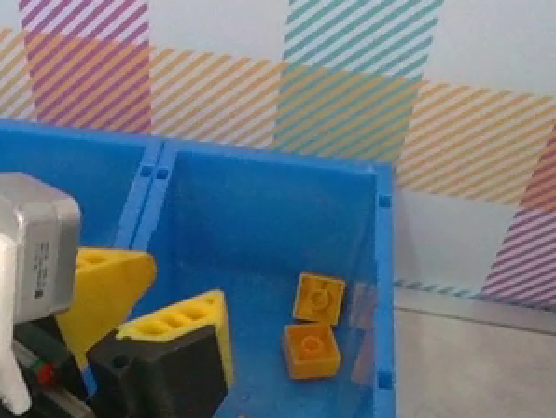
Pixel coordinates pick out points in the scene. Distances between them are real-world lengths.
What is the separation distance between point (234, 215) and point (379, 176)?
0.10m

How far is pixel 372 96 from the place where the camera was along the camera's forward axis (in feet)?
1.61

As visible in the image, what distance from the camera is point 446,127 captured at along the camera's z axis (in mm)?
501

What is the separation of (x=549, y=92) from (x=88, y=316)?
0.32 meters

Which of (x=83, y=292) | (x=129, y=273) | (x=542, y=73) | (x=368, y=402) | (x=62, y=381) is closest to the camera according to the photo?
(x=62, y=381)

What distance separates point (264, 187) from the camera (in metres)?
0.50

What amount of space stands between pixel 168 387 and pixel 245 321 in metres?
0.26

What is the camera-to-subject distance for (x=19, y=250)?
220mm

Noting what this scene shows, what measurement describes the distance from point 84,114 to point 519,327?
36.4 centimetres

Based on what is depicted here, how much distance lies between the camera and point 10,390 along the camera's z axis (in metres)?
0.24

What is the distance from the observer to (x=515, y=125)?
495mm

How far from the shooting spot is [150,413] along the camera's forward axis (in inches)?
10.61

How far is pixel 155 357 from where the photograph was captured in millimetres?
258

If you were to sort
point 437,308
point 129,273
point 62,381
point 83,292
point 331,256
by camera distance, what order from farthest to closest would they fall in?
point 437,308 → point 331,256 → point 129,273 → point 83,292 → point 62,381

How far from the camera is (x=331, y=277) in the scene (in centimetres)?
54.8

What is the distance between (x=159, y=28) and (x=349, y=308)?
0.23 m

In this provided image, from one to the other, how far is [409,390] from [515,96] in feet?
0.66

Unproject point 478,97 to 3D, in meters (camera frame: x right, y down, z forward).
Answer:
(0.124, -0.068, 0.484)

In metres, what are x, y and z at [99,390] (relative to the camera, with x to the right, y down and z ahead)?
(-0.066, 0.068, 0.263)

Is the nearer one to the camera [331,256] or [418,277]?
[331,256]

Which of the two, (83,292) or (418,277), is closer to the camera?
(83,292)

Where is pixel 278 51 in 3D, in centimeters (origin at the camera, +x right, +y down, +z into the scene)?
(-0.1, -9.9, 47.8)

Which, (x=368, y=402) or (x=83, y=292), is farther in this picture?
(x=368, y=402)
